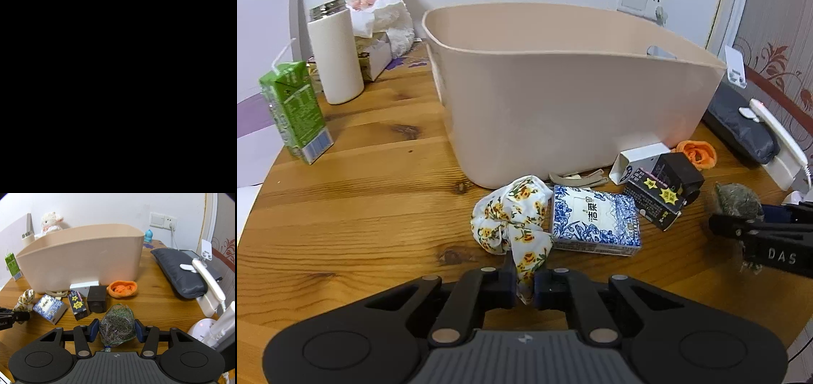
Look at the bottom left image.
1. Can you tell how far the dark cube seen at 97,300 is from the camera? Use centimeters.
18.0 cm
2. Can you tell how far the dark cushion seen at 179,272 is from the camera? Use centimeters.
22.9 cm
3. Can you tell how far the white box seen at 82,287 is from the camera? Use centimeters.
20.7 cm
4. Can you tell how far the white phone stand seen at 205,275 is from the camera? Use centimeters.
18.3 cm
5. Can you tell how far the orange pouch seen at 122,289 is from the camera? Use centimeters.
22.3 cm
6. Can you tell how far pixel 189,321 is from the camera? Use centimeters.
18.1 cm
